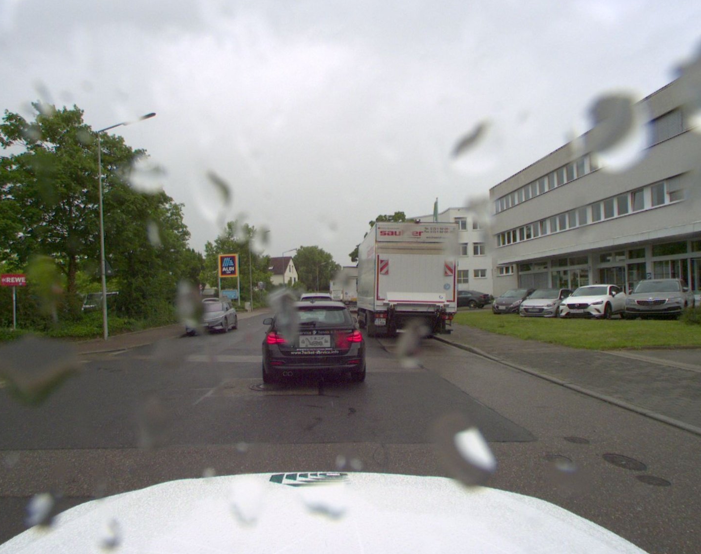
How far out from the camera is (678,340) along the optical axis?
11850mm

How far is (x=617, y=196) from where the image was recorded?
112ft

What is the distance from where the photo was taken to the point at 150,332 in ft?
72.8

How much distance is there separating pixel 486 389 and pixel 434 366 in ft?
8.67

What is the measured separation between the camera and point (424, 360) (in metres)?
11.3

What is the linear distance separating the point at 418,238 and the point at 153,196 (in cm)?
1277

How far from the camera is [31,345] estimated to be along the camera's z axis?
15.4 m

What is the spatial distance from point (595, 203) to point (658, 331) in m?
25.7

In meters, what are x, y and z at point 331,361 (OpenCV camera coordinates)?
(-0.33, 1.31, 7.39)

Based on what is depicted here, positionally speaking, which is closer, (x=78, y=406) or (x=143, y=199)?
(x=78, y=406)

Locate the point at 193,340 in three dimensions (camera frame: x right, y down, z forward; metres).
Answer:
(-6.26, 2.46, 18.08)

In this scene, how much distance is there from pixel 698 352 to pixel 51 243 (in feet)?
73.5

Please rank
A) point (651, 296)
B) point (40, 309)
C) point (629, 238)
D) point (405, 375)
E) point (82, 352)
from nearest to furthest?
point (405, 375) < point (82, 352) < point (40, 309) < point (651, 296) < point (629, 238)

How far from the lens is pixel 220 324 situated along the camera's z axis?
70.0 feet

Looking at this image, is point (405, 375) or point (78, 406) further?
point (405, 375)

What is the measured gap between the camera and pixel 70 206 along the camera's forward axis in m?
20.0

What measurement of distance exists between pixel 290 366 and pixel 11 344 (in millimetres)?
13009

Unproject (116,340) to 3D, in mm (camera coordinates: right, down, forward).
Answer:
(-9580, 2537, 18371)

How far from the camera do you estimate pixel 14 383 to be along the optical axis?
850 centimetres

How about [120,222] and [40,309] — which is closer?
[40,309]

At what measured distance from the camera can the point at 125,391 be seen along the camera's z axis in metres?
7.44

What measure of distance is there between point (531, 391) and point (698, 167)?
25.8 meters

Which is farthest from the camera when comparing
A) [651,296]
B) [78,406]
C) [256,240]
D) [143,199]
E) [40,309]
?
[256,240]
